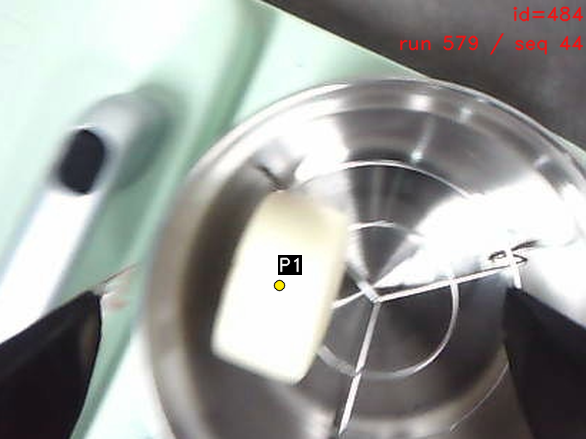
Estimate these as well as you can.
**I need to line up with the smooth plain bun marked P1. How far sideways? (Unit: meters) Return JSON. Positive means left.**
{"left_m": 0.008}

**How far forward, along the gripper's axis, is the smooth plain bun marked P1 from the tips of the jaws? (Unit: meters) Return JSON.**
{"answer_m": 0.076}

